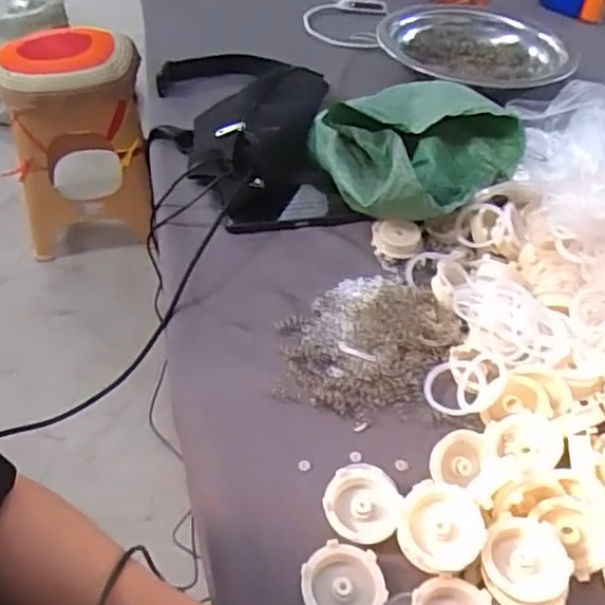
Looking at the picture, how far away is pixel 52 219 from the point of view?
1.593m

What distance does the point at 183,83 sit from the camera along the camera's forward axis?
101.2 cm

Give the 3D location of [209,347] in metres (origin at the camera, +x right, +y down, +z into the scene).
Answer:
(-0.088, 0.043, 0.591)

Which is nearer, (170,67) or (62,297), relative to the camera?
(170,67)

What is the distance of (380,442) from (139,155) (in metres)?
1.254

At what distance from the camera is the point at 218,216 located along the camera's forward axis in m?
0.718

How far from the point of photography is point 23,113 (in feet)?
4.872

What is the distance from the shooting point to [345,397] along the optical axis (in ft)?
1.773

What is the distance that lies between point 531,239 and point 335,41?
25.79 inches

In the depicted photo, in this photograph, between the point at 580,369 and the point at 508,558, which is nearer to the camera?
the point at 508,558

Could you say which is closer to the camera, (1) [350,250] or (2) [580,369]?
(2) [580,369]

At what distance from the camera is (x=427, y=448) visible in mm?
511

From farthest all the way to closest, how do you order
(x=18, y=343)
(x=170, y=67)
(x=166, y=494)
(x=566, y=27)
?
(x=18, y=343), (x=566, y=27), (x=166, y=494), (x=170, y=67)

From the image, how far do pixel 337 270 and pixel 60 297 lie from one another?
109.5cm

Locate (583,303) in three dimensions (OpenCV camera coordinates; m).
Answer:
(0.259, 0.001, 0.584)

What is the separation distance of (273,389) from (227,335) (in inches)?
3.40

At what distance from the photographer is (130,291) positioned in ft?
5.167

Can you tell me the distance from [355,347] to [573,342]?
0.625ft

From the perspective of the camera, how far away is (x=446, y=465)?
48.8 cm

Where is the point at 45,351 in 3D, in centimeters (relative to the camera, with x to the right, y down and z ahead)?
(-59.1, 11.2, 142.5)

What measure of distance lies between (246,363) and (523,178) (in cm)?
37.7

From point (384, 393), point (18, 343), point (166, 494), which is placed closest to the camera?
point (384, 393)

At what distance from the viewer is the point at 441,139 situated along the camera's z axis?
0.733 meters
